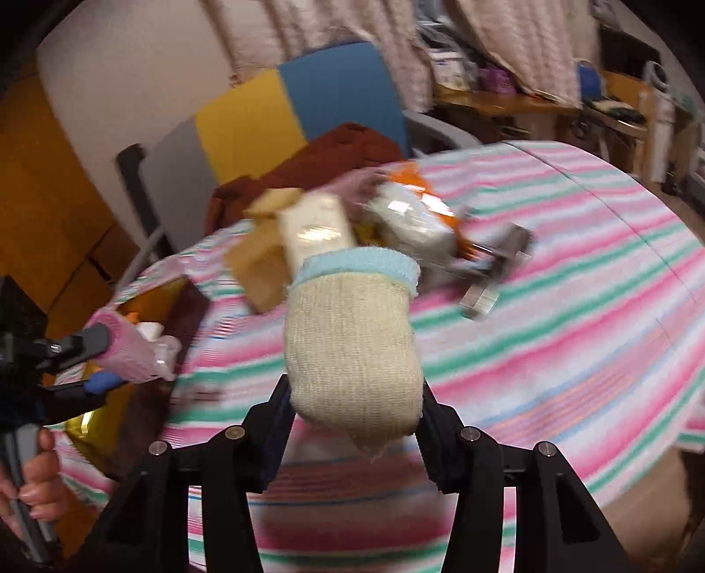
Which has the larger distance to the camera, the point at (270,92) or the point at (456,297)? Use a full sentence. Of the point at (270,92) and the point at (456,297), the one sitting further away is the point at (270,92).
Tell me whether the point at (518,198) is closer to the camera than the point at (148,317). Yes.
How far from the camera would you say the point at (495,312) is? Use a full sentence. The camera is separated from the point at (495,312) by 20.8cm.
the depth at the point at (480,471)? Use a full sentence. From the look of it, the point at (480,471) is 5.7cm from the camera.
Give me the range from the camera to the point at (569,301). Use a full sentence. The point at (569,301) sits 18.6cm from the camera.
